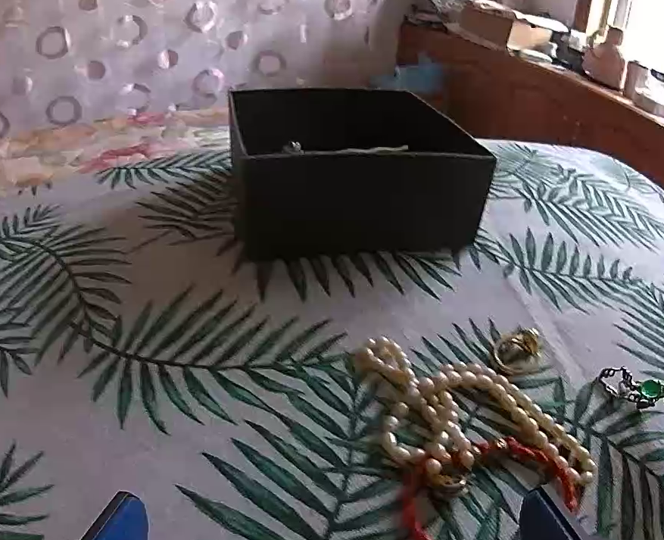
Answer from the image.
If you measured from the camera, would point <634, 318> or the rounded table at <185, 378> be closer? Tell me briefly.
The rounded table at <185, 378> is nearer.
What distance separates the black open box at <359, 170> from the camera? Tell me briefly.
The depth is 212 mm.
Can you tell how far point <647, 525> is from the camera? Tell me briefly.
The depth is 123 mm.
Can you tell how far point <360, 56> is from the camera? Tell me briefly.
Estimated at 2125 mm.
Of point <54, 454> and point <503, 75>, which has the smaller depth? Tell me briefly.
Going with point <54, 454>.
